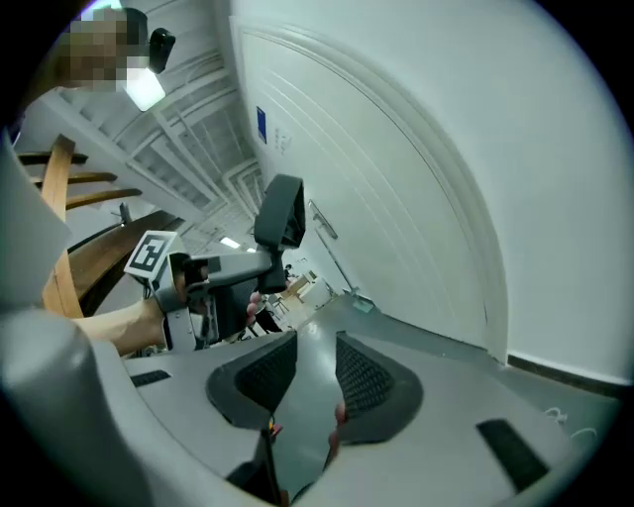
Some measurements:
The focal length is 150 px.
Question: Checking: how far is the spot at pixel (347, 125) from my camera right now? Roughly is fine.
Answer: 0.43 m

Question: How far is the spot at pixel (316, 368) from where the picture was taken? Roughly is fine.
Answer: 1.18 m

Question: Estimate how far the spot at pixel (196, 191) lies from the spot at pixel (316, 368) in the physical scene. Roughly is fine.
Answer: 2.79 m

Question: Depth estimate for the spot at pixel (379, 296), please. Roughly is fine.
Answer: 1.11 m

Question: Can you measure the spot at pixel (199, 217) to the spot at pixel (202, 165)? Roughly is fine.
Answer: 0.86 m

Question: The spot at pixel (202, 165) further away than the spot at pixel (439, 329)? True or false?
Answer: true

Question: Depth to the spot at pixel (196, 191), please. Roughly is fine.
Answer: 1.81 m

